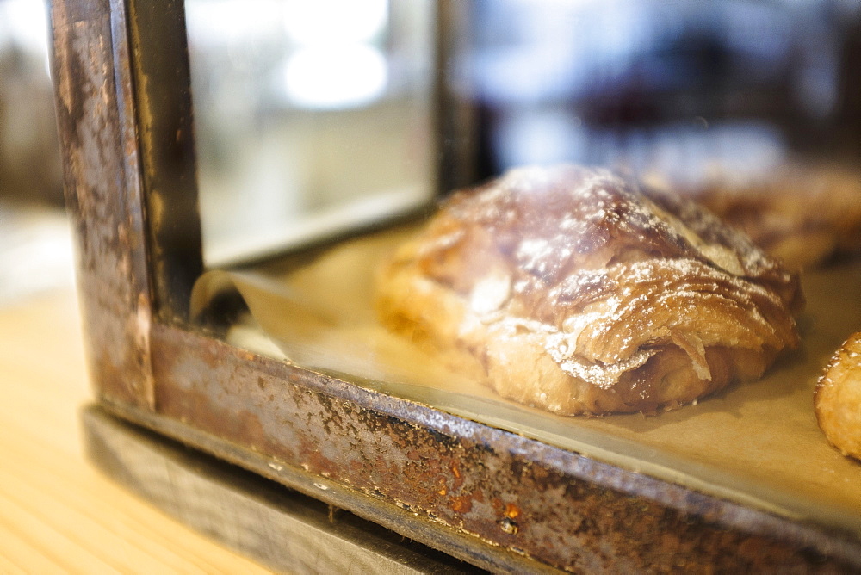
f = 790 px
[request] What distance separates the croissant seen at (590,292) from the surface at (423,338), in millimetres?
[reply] 63mm.
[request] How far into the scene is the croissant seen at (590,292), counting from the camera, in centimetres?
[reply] 23.9cm.
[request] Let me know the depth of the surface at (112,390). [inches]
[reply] 10.9in.
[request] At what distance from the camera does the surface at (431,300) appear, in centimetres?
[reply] 28.7cm.
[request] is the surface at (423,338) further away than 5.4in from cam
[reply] Yep.
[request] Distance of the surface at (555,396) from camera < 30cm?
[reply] Yep.
